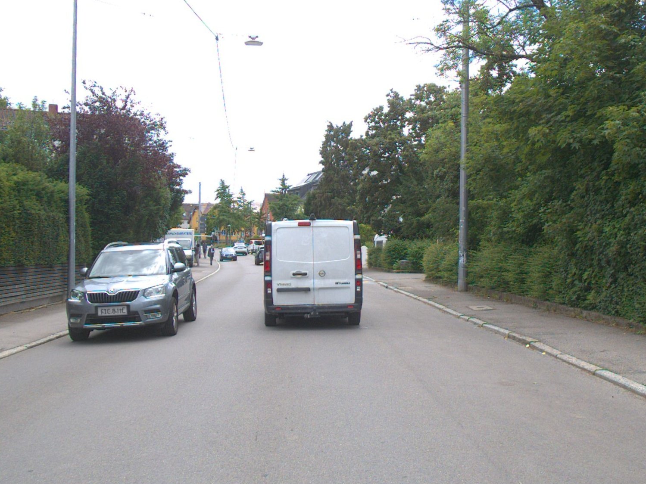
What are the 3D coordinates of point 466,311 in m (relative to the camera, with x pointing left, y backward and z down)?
(-3.37, -16.26, 1.55)

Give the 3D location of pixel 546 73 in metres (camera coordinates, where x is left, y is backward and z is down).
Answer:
(-4.46, -13.77, -3.19)

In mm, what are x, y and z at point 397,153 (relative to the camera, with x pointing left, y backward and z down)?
(-4387, -40797, -4945)

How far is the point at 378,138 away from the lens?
141 ft

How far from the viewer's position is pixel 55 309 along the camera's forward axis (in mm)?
17029

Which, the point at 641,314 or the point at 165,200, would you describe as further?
the point at 165,200

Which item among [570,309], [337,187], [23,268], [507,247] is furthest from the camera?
[337,187]

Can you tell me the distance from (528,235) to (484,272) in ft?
9.92

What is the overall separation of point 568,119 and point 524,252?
5270 mm

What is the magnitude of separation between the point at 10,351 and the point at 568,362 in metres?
8.21

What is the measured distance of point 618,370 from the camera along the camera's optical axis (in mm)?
8419

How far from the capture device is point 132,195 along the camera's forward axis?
24.4 m

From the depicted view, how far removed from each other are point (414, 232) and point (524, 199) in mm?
24012

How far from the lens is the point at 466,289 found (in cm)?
2299

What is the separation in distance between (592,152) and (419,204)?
79.2 ft

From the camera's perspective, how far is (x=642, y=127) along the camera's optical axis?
11750 millimetres

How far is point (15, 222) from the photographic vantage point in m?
15.2

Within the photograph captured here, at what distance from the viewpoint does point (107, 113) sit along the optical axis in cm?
2416

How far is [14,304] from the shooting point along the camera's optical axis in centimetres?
1580

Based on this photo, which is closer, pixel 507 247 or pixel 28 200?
pixel 28 200

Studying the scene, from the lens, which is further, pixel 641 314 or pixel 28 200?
pixel 28 200

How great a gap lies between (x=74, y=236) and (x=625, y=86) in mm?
14138

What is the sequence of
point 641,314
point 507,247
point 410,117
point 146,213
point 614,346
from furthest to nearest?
point 410,117 > point 146,213 > point 507,247 > point 641,314 > point 614,346
